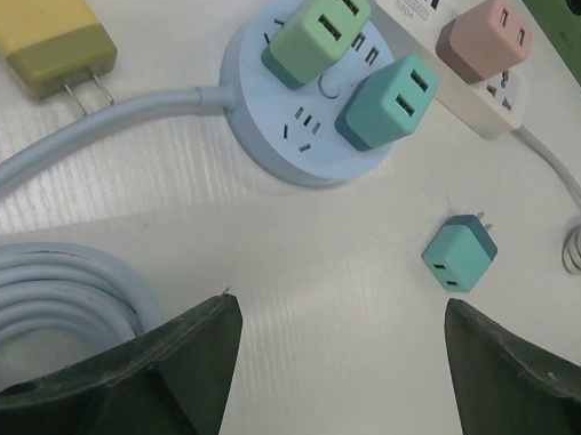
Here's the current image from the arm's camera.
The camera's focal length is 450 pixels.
Asked to hand over the left-hand one of the two as seen in the picture, which would you give, the white power strip or the green plug at (313, 39)?

The green plug

To centre the white power strip in the shot, which way should the camera pan, right or left?

Right

With y measured upward from the image's bottom edge, which of the white power strip or the teal plug at (388, 105) comes first when sorting by y descending?

The white power strip

Taking max over x of the image's centre point and the teal plug at (388, 105), which would be picked, the object or the centre?

The object

